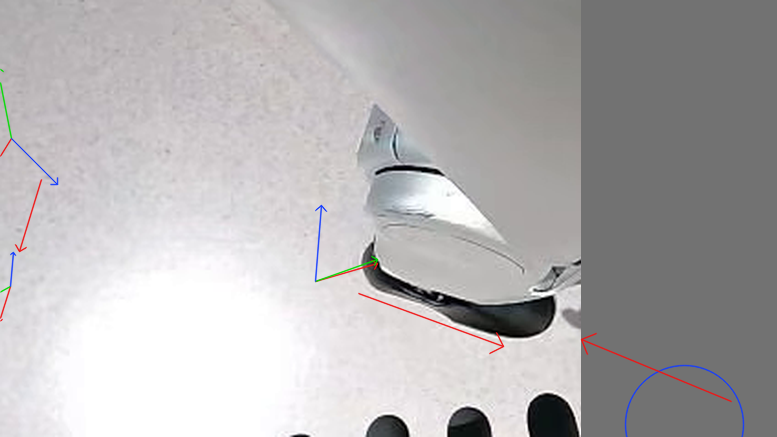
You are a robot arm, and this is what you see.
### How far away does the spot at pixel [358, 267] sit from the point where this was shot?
~610 millimetres

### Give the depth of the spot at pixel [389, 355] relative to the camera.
~591 millimetres

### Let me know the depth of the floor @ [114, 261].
~671 millimetres

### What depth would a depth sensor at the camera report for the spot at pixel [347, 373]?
~594 millimetres

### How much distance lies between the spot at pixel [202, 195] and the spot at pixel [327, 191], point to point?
~135 millimetres

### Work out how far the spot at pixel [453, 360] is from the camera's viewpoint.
~583 millimetres

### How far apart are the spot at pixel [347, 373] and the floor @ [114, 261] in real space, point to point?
~280 millimetres

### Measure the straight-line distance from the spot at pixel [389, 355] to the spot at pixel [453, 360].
~71 millimetres

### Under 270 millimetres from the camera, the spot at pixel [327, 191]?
Nope

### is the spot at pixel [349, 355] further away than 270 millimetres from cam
Yep

